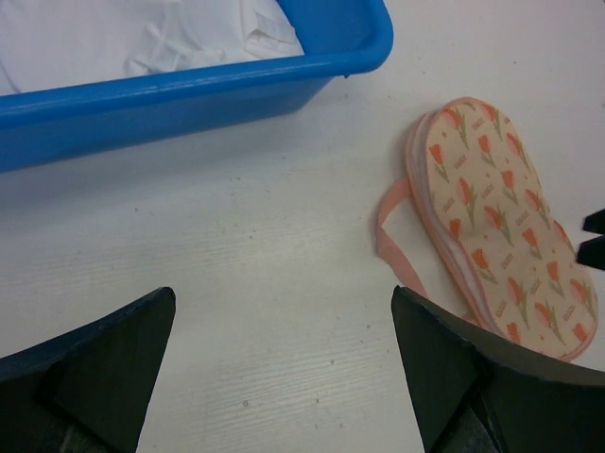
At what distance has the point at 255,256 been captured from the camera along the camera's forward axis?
345 millimetres

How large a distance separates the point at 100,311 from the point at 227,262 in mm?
108

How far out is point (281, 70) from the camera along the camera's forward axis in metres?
0.256

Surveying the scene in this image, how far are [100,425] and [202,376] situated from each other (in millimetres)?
231

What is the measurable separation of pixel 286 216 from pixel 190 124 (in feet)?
0.401

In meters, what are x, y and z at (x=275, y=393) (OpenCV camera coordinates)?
(-0.029, 0.144, 0.322)

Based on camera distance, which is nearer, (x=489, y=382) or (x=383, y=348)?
(x=489, y=382)

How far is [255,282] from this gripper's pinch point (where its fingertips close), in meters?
0.196

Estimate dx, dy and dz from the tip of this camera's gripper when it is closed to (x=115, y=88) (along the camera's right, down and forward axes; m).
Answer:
(-0.106, -0.108, 0.068)

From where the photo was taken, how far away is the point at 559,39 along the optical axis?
596mm

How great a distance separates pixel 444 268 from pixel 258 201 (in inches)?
8.65

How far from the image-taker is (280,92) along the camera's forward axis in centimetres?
31.6

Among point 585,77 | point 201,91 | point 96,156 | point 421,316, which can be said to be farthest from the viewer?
point 585,77

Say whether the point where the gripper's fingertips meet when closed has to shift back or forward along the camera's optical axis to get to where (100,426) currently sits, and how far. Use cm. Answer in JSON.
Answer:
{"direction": "back", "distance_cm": 5.8}

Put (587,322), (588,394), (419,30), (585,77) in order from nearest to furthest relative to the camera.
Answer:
(588,394)
(587,322)
(419,30)
(585,77)

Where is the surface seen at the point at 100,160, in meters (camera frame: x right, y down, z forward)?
(-0.181, -0.060, 0.319)

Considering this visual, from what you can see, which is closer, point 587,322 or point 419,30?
point 587,322

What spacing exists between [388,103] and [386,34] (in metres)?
0.152

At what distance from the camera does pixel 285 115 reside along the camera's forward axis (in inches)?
15.39

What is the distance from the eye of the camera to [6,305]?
0.894ft

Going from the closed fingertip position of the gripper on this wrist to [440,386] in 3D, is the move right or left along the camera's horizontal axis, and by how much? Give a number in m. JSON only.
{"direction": "right", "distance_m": 0.044}

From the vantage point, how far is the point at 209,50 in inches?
11.94

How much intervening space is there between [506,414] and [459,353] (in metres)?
0.020

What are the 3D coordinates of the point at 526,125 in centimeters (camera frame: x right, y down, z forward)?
(30.9, -14.7, 51.9)

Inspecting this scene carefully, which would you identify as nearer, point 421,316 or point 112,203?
point 421,316

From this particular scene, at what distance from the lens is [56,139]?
0.266 m

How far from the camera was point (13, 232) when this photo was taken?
0.934 ft
